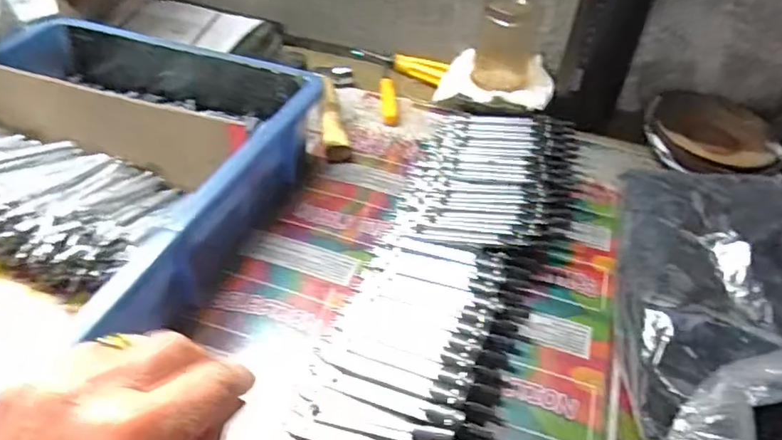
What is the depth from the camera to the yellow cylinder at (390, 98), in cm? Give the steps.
Edges: (386, 77), (391, 126)
Real span parallel to the image plane: about 5.2 cm
Span in pixels = sqrt((391 - 386)^2 + (126 - 77)^2) = 49 px
Focal length: about 550 px
Distance from the camera = focal length * real span / span in pixels = 550 * 5.2 / 49 = 58.4 cm
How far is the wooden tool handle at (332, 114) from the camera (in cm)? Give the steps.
Edges: (324, 76), (340, 162)
Real span parallel to the image plane: about 8.7 cm
Span in pixels = sqrt((340 - 324)^2 + (162 - 76)^2) = 87 px
Distance from the camera = focal length * real span / span in pixels = 550 * 8.7 / 87 = 55.0 cm
